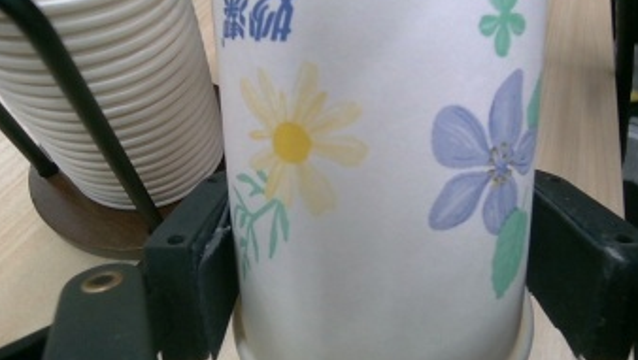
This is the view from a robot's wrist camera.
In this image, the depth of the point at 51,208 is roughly 18.6 cm.
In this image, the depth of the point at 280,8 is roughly 4.9 cm.
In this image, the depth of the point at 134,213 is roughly 18.6 cm.
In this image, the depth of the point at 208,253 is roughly 6.4 cm.
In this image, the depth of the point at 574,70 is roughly 29.1 cm.
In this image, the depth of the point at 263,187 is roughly 5.7 cm.
